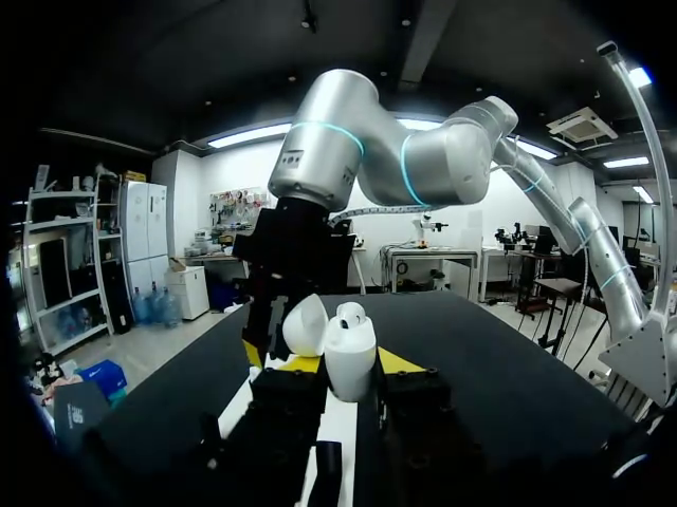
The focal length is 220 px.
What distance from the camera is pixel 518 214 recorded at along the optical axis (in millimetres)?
2911

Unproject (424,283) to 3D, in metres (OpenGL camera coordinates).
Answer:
(0.983, -0.245, -3.002)

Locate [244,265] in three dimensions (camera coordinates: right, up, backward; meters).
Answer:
(-1.415, 0.006, -2.652)

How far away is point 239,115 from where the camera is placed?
2388mm

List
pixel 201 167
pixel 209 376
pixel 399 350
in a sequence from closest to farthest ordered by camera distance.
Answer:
pixel 209 376
pixel 399 350
pixel 201 167

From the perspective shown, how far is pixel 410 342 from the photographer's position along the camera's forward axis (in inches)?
15.58

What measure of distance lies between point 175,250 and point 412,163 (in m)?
3.611

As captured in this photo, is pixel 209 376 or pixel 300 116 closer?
pixel 300 116

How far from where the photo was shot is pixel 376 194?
301 mm

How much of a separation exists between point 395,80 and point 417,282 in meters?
2.888

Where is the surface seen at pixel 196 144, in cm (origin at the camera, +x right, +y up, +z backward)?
(-261.4, 202.3, -258.8)

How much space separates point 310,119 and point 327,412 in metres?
0.326

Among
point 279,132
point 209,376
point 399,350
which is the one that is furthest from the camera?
point 279,132

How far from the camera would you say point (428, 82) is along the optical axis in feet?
7.217

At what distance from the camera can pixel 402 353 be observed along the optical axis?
0.361 metres

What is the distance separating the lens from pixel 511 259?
2.988 meters

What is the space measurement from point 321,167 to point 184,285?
8.705 feet

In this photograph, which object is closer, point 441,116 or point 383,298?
point 383,298

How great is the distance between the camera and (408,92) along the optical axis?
7.482 ft

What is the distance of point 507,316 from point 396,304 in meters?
2.316

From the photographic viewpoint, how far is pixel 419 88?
225.0 centimetres

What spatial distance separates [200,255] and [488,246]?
13.455 feet

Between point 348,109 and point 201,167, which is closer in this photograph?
point 348,109
